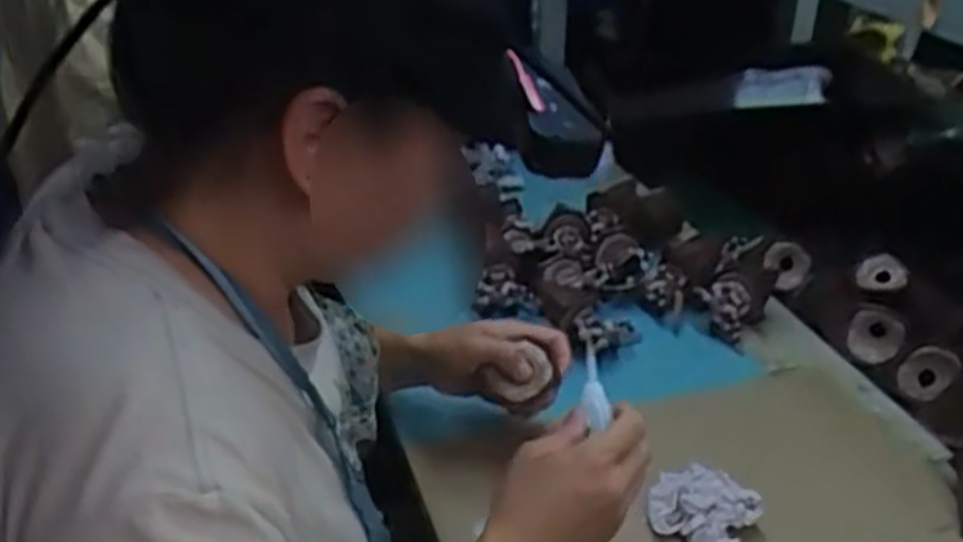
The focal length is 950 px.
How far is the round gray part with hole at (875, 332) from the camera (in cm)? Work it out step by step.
Edges: (846, 335), (905, 335)
Actual size: about 5.8 cm
Size in the image = 905 - 846 = 59 px
Distance from the camera = focal length * actual size / size in the image = 950 * 5.8 / 59 = 93.4 cm
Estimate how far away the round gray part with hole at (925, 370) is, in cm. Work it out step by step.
Edges: (950, 350), (903, 397)
Actual size: about 6.0 cm
Size in the image = sqrt((950 - 903)^2 + (397 - 350)^2) = 66 px
Distance from the camera = focal length * actual size / size in the image = 950 * 6.0 / 66 = 86.4 cm
